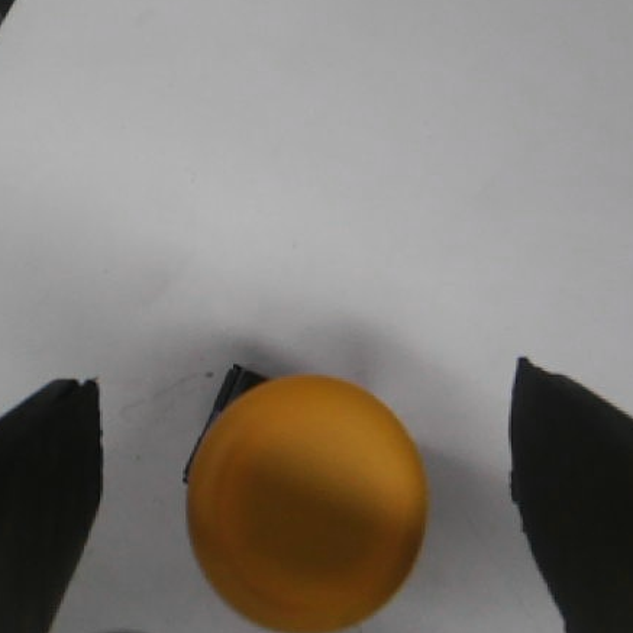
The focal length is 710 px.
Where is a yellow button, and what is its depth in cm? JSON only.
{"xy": [309, 483], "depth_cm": 11.3}
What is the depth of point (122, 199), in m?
0.192
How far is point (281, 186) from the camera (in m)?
0.197
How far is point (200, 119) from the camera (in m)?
0.198
